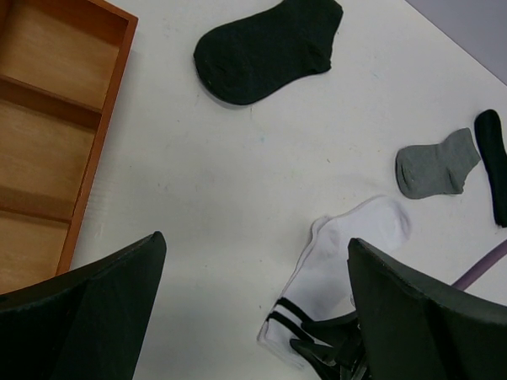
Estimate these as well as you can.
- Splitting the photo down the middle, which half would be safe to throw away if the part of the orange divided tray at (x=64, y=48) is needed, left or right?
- right
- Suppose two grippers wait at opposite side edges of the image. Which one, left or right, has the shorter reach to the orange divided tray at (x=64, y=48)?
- left
